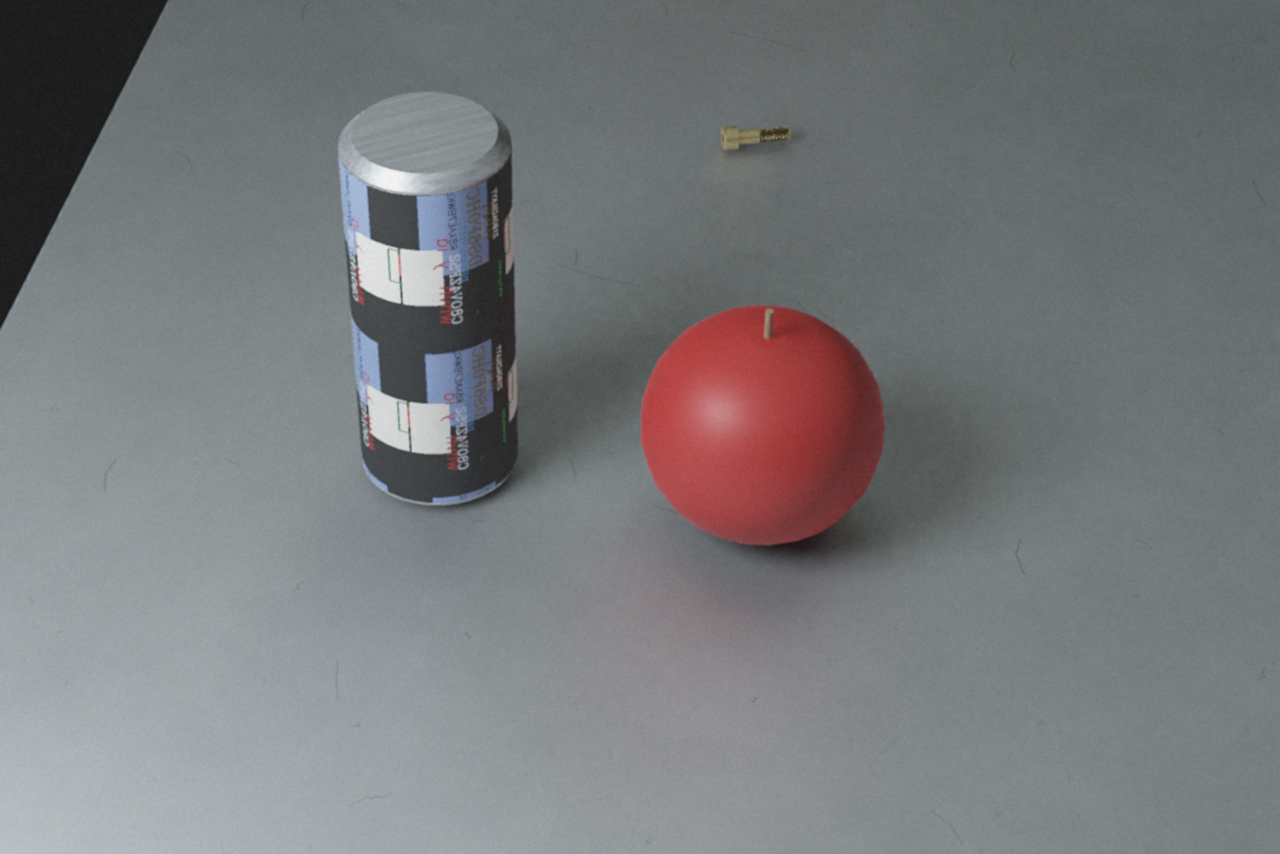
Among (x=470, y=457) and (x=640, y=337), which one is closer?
(x=470, y=457)

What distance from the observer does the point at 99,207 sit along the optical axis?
0.93 metres

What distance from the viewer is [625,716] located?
735 mm

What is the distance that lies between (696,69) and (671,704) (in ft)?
1.20

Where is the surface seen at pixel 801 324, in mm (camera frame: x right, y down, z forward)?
(52, -33, 768)

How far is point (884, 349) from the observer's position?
2.867 ft

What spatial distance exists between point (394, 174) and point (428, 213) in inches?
0.61

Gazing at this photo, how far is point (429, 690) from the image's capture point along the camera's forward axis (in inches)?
29.20

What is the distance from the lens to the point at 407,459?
31.05 inches

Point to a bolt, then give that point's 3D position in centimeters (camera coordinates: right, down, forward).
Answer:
[752, 136], at (4.5, -11.7, 96.7)

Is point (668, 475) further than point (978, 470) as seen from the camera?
No

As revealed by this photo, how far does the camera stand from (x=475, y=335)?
29.89 inches

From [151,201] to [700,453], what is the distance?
29.5 cm

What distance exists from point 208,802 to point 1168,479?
1.118 ft

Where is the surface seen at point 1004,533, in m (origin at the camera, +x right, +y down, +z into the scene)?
(0.121, 0.035, 0.800)

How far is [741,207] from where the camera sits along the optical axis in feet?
3.08

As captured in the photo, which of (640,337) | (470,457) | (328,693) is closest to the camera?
(328,693)

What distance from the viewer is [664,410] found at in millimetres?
761
